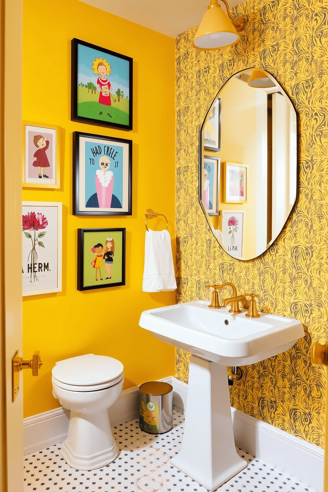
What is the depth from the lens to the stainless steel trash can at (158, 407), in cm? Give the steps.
Opposite edges: (156, 381), (155, 434)
True span parallel to the image plane ≈ 32.3 cm
Apparent span = sqrt((156 - 155)^2 + (434 - 381)^2) = 53 px
Focal length ≈ 390 px
Distance = focal length * true span / apparent span = 390 * 32.3 / 53 = 237.7 cm
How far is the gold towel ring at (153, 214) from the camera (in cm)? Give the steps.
Opposite edges: (145, 221), (167, 221)
True span parallel to the image plane ≈ 15.1 cm
Apparent span = 167 - 145 = 22 px
Distance = focal length * true span / apparent span = 390 * 15.1 / 22 = 267.7 cm
